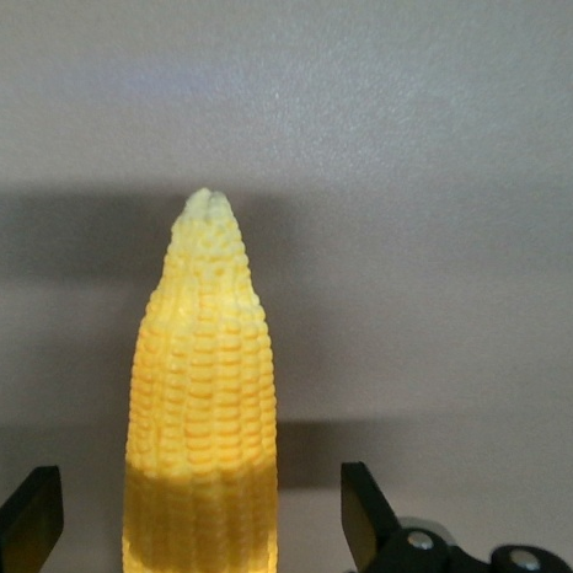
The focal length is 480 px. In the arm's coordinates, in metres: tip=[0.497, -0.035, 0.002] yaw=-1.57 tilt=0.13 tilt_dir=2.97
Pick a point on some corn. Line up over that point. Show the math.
Corn: at (199, 529)
Spot straight below the gripper: (202, 470)
Gap right in the picture: about 0.003 m
Gap up in the picture: about 0.008 m (as if seen from straight overhead; perspective puts the point's pixel below the landing spot)
Picture right, in the arm's axes = (cos(yaw), sin(yaw)) = (cos(-1.57), sin(-1.57)) = (0.001, -1.000)
Picture up, in the arm's axes = (-sin(yaw), cos(yaw)) = (1.000, 0.001)
Move = gap right * picture right + gap up * picture up = 0.003 * (0.001, -1.000) + 0.008 * (1.000, 0.001) = (0.008, -0.003) m
Target = tip + move = (0.497, -0.035) + (0.008, -0.003) = (0.505, -0.038) m
Length of the move = sqrt(0.008^2 + (-0.003)^2) = 0.009 m
Lined up to begin with (within 0.02 m)? 0.009 < 0.02, so yes
